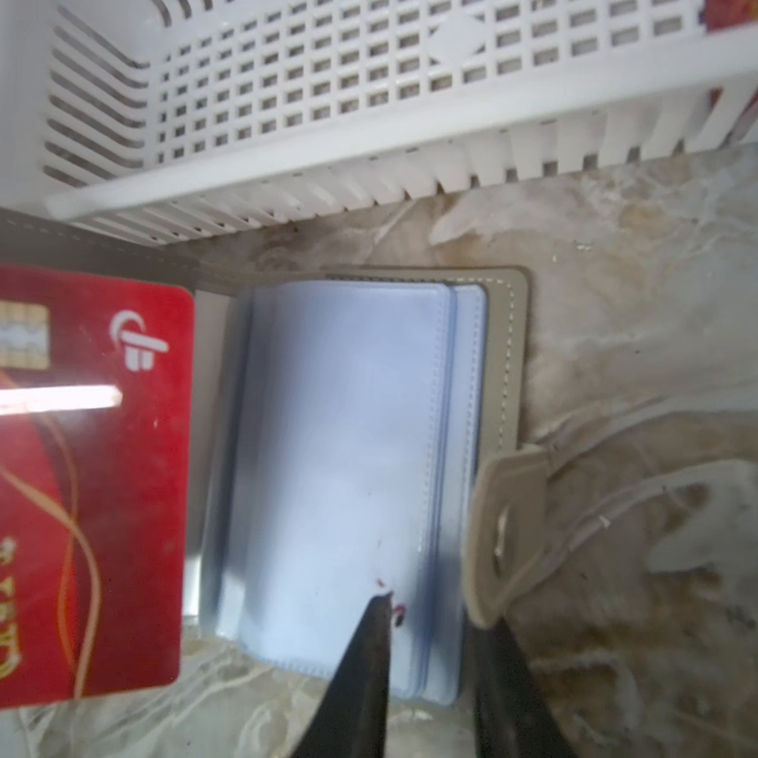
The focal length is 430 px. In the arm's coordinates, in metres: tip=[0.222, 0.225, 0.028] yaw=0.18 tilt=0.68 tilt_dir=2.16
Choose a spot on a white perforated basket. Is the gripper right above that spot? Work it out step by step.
White perforated basket: pixel (160, 122)
Where the gripper would land: (443, 608)
Offset right in the picture ≈ -0.111 m
Offset up in the picture ≈ 0.147 m
Picture right, in the arm's axes = (cos(yaw), sin(yaw)) = (cos(0.18), sin(0.18)) = (0.984, 0.179)
Picture up, in the arm's axes = (-sin(yaw), cos(yaw)) = (-0.179, 0.984)
Move = offset right × picture right + offset up × picture up = -0.111 × (0.984, 0.179) + 0.147 × (-0.179, 0.984) = (-0.136, 0.125) m
Target = tip + move = (0.222, 0.225) + (-0.136, 0.125) = (0.086, 0.350) m
Distance to move = √((-0.136)² + 0.125²) = 0.185 m
Lined up (within 0.02 m)? 0.185 ≥ 0.02, so no
